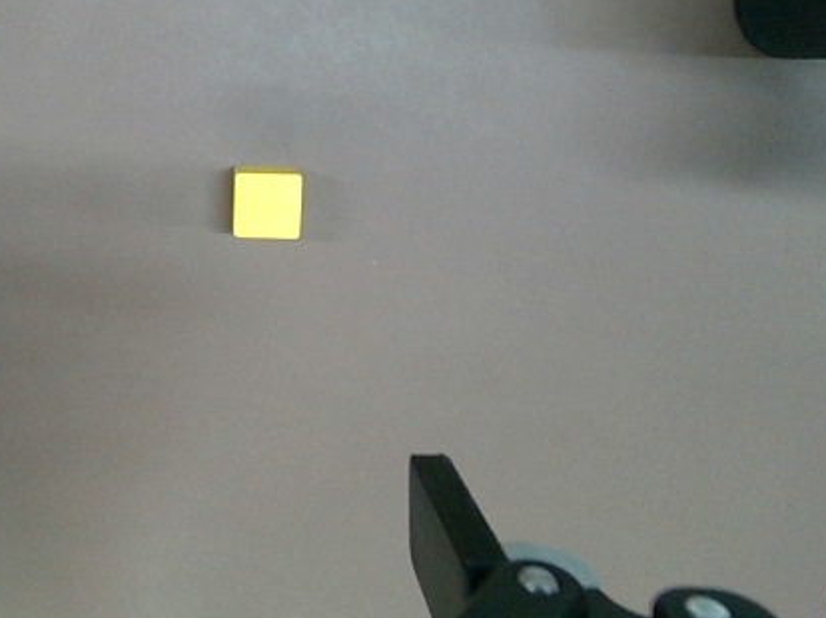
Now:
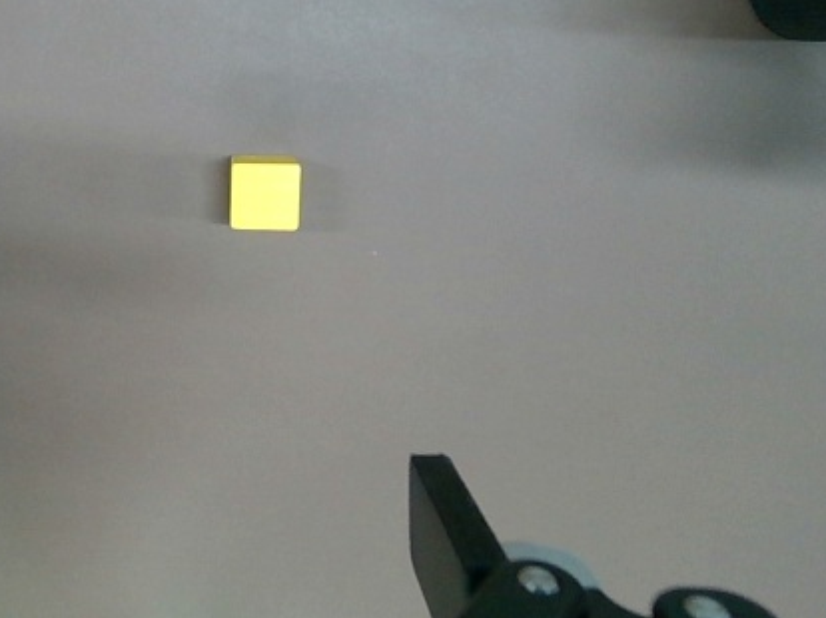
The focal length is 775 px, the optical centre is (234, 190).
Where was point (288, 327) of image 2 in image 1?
[288, 335]
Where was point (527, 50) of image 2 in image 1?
[522, 66]
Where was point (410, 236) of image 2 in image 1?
[408, 246]
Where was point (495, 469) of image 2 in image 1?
[492, 477]
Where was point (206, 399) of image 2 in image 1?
[208, 406]
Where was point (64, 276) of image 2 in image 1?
[70, 282]
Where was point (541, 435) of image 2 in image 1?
[537, 444]
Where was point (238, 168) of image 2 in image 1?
[241, 178]
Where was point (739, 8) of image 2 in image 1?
[725, 27]
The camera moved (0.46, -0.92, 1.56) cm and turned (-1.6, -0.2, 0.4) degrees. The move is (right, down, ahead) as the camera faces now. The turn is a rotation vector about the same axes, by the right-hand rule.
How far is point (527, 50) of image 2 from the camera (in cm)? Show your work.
In image 1: (522, 66)
Lens distortion: small
With the camera's turn undone = (522, 66) rotated by (1.6, 0.2, -0.4) degrees = (526, 41)
Parallax in y = 41 - 50 = -9 px, too small to triangulate
Estimated depth ~ 59.4 cm
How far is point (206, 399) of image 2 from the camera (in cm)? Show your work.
In image 1: (208, 406)
Lens distortion: small
With the camera's turn undone = (208, 406) rotated by (1.6, 0.2, -0.4) degrees = (212, 383)
Parallax in y = 383 - 399 = -16 px
Pixels from centre = 383 - 190 = 193 px
Depth = (focal length * move down - pixels from centre * move ahead) / parallax = (775 * (-0.92) - 193 * 1.56) / (-16) = (-713 - 301.08) / (-16) = -1014.08 / (-16) = 63.4 cm
